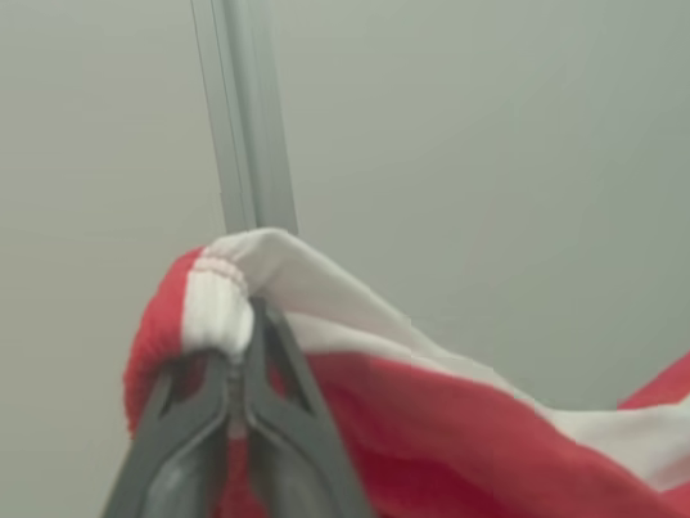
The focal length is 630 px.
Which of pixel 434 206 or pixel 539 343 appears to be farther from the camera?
pixel 539 343

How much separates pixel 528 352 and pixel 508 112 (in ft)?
0.89

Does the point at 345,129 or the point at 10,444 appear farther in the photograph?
the point at 345,129

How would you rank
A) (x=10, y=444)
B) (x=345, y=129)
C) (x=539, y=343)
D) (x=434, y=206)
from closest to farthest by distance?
(x=10, y=444), (x=345, y=129), (x=434, y=206), (x=539, y=343)

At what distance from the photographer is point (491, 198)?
720mm

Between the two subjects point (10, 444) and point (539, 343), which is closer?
point (10, 444)

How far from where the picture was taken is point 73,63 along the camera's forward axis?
1.544 feet

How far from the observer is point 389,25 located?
63.7 cm

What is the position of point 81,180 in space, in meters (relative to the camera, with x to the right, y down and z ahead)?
(-0.207, -0.063, 0.476)

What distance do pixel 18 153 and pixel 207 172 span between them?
0.509ft

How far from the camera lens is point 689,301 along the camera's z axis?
910mm

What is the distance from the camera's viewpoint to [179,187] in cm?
52.2

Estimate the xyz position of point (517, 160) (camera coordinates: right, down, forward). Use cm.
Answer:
(18.7, -11.0, 73.8)

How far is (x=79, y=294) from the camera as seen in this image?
18.72 inches

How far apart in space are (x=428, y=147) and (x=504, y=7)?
0.19m

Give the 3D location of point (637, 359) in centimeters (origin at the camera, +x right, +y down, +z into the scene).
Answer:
(36.8, 12.8, 86.1)

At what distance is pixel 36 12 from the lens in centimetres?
45.4

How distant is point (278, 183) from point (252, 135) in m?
0.05

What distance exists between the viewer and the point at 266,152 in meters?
0.57

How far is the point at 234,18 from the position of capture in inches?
21.47

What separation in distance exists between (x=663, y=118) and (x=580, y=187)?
17.5 centimetres

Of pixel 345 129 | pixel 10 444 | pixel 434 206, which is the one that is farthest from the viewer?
pixel 434 206

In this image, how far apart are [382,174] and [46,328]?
0.35 m
